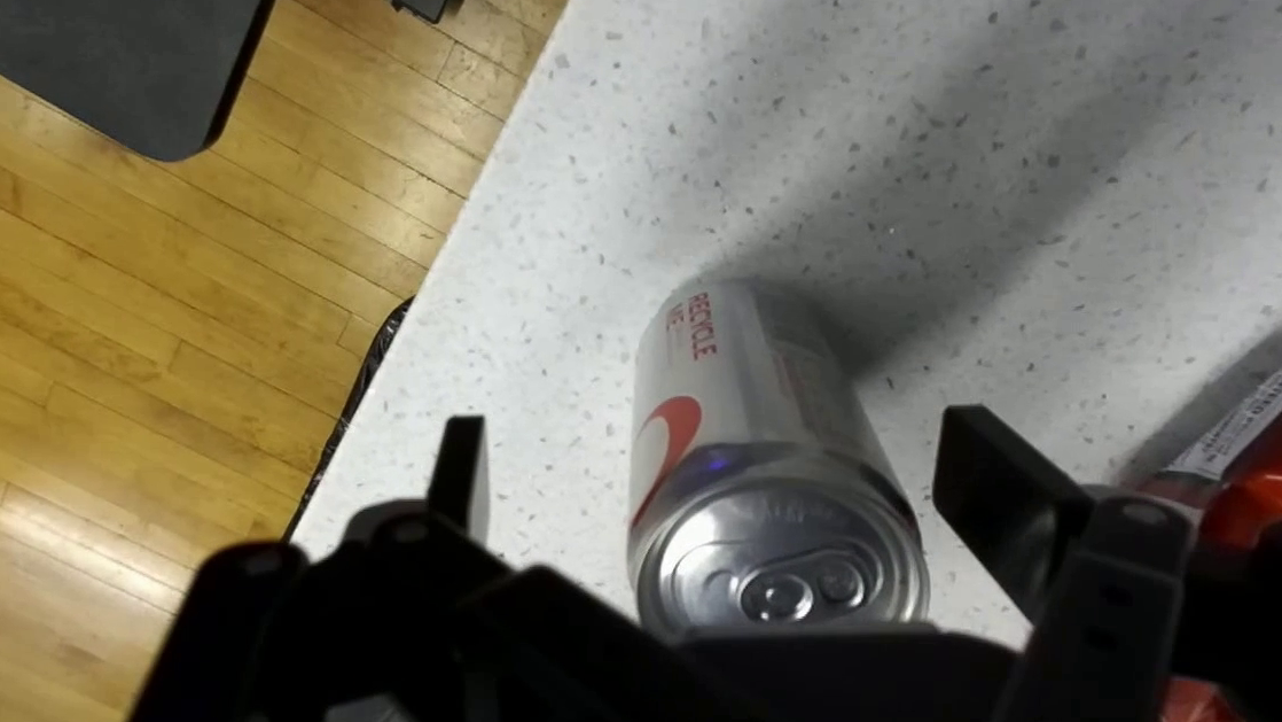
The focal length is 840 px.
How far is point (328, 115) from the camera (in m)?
1.117
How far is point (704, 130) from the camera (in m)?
0.226
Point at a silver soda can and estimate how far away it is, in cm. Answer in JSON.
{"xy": [774, 533], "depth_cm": 15.3}
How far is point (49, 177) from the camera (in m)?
1.185
